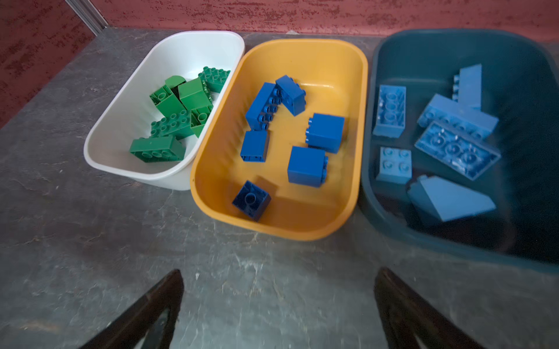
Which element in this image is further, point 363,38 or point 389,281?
point 363,38

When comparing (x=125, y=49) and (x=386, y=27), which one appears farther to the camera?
(x=125, y=49)

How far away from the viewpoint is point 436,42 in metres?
0.243

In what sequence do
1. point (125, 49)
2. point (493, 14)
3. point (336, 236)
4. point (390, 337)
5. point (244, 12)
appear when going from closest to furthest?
point (390, 337)
point (336, 236)
point (493, 14)
point (244, 12)
point (125, 49)

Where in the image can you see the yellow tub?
[272,223]

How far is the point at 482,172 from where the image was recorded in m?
0.199

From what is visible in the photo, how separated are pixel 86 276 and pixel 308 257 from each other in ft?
0.892

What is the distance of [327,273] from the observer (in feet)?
0.662

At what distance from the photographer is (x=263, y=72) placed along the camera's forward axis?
30.0 centimetres

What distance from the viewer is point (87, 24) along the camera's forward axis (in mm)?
541

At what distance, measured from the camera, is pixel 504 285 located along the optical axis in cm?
17.6

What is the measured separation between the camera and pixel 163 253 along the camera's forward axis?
23.8cm

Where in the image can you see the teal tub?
(453,241)

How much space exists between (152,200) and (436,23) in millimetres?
525

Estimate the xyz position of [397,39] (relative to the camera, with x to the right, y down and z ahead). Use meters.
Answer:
(0.152, -0.152, 0.245)

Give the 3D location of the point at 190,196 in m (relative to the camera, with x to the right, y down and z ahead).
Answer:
(-0.116, 0.035, 0.266)

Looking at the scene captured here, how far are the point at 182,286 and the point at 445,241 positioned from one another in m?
0.173

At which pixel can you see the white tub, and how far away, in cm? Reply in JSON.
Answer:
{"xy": [121, 121], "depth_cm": 28.2}

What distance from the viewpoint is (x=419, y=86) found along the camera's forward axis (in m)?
0.276

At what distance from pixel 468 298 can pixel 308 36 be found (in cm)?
41.5
